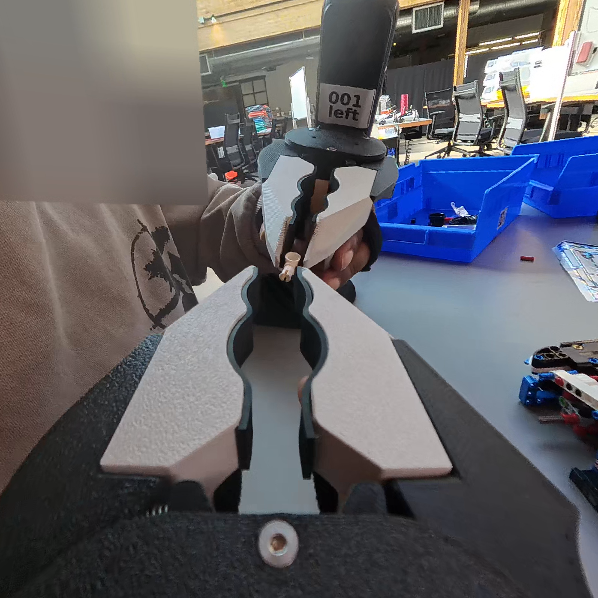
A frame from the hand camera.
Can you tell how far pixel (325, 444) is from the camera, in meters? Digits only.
0.071

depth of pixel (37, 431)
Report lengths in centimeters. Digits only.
17.1

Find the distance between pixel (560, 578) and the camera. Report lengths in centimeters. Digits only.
5.2

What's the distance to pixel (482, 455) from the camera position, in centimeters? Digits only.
6.7

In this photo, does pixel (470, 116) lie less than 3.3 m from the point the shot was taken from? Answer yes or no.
No.

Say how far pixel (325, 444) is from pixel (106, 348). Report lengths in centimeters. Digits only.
20.6

